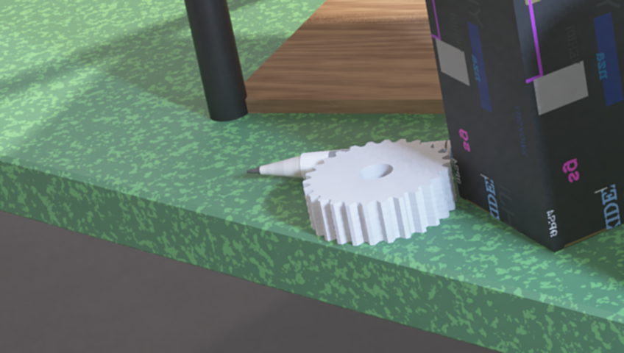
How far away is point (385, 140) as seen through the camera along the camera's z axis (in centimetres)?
93.6

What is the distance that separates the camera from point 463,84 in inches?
34.56

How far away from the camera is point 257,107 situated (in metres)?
1.029

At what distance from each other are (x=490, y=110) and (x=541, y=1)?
0.057 meters

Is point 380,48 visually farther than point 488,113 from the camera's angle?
Yes

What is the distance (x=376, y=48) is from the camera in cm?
105.6

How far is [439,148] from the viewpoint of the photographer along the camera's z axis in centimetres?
92.0

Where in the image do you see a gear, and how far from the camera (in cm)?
[380, 192], 89.4 cm

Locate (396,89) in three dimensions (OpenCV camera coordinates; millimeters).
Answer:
(36, -37, 1009)

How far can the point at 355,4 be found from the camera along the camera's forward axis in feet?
3.641

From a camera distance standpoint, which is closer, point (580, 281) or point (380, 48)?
point (580, 281)

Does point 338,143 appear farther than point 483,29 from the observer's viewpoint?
Yes

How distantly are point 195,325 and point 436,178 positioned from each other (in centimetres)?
130.3

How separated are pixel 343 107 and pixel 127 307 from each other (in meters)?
1.254

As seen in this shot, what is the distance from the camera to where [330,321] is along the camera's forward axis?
7.024 feet

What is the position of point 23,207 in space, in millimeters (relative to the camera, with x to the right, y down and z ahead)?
(-126, 13, 1043)

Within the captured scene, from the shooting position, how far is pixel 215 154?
999mm

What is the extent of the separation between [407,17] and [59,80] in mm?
166
